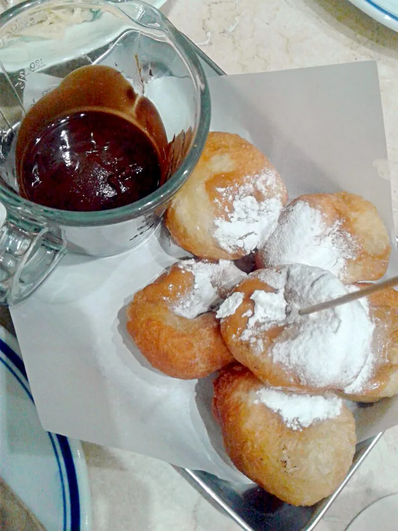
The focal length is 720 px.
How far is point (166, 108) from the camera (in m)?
0.313
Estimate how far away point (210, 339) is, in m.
0.292
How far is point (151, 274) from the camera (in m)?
0.323
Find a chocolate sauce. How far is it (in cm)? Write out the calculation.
Location: (91, 144)
Edges: (17, 173), (159, 116)
Span in pixels = √((159 - 17)² + (173 - 116)²) = 153 px
Physical span ≈ 6.5 cm
Distance from the camera = focal length × physical span / span in pixels = 720 × 6.5 / 153 = 30.6 cm
